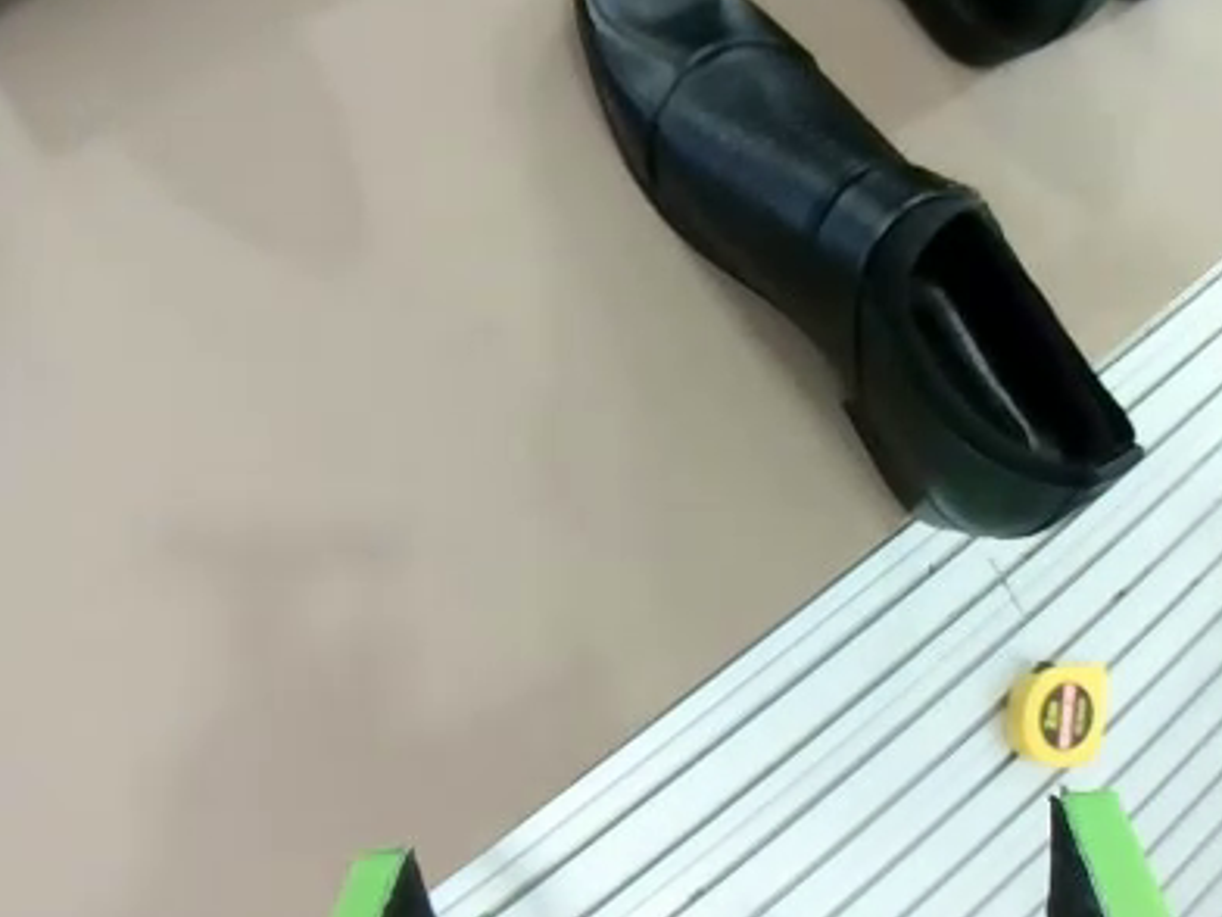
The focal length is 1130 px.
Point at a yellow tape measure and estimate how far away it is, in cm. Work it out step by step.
Position in the image: (1061, 709)
Endpoints: (1055, 665), (1055, 768)
Span in the image = 768 - 665 = 103 px
Physical span ≈ 5.9 cm
Distance from the camera = focal length * physical span / span in the image = 1130 * 5.9 / 103 = 64.7 cm
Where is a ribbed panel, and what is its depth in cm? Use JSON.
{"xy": [971, 669], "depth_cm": 62.8}
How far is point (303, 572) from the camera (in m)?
0.375
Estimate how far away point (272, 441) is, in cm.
37.2
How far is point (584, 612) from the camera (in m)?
0.410
